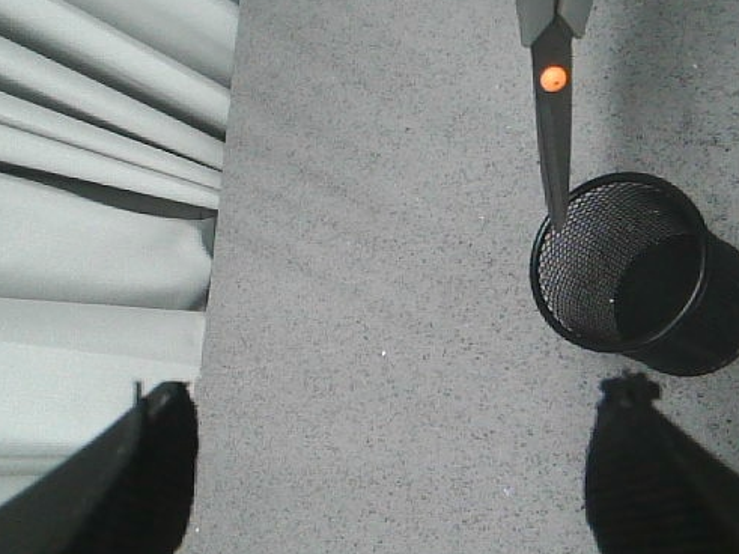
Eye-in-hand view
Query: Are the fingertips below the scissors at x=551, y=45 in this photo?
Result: Yes.
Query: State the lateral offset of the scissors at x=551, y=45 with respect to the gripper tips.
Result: Right 6.1 cm.
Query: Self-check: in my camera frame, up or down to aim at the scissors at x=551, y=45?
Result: Up.
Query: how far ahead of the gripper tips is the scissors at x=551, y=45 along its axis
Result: 18.6 cm.
